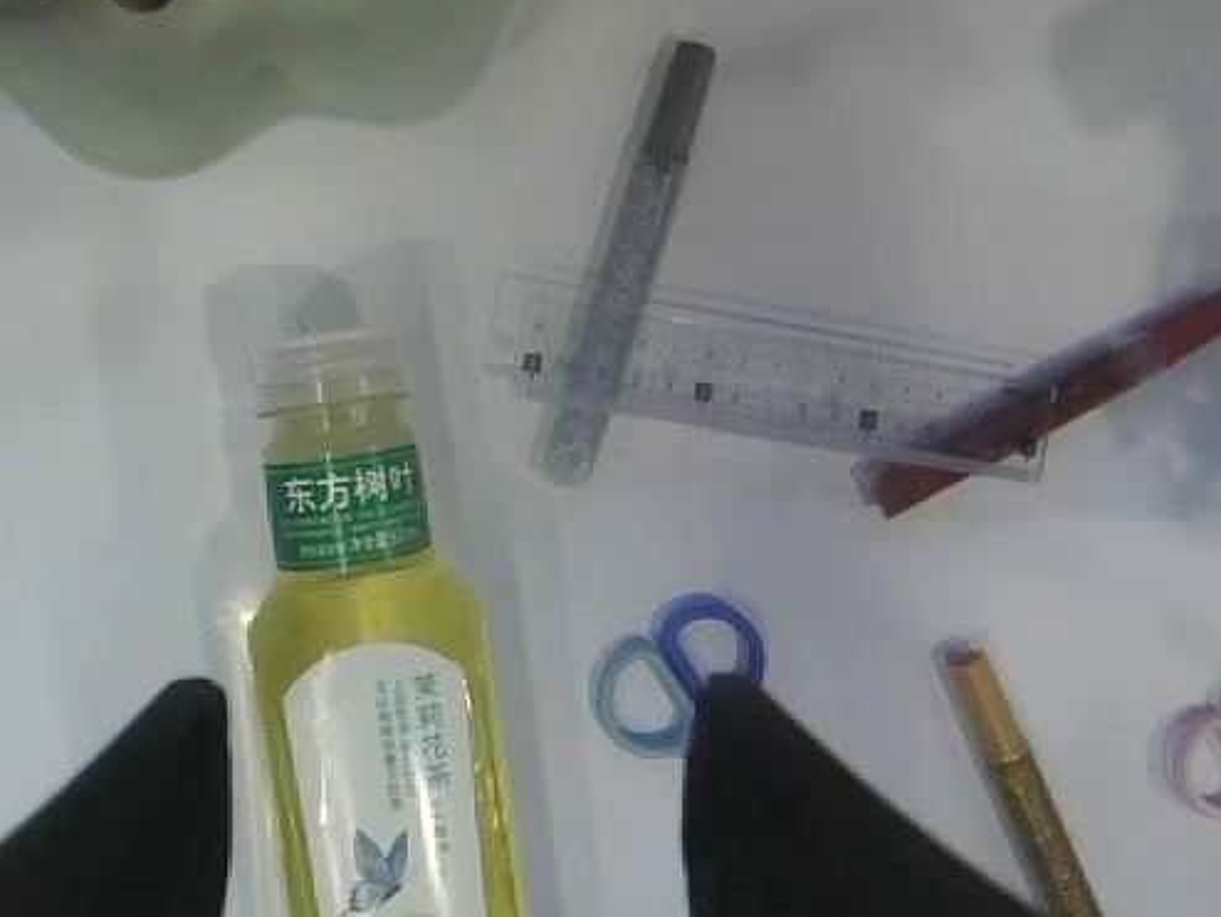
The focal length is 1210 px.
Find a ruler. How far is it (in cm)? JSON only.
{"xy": [794, 376], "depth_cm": 36.0}
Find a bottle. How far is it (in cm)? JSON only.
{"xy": [367, 636], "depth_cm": 28.9}
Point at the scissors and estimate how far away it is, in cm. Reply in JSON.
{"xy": [663, 653], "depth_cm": 35.7}
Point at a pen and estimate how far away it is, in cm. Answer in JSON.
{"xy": [1036, 826], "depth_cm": 36.7}
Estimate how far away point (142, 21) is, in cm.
32.8
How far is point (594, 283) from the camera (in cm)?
35.1
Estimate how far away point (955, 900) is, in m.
0.080
